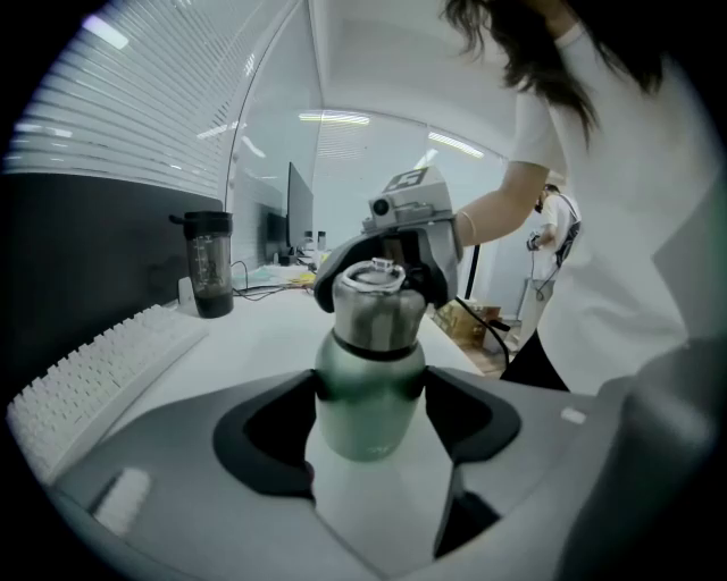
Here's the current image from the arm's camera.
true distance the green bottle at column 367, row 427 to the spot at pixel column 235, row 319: 30.0 cm
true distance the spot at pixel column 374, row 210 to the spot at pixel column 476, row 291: 235.3 cm
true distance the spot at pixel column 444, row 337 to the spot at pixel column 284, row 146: 118.5 cm
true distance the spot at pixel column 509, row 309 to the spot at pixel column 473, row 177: 198.2 cm
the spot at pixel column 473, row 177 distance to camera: 168.2 cm
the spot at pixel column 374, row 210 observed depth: 17.2 cm
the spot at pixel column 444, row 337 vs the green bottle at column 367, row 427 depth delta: 18.5 cm
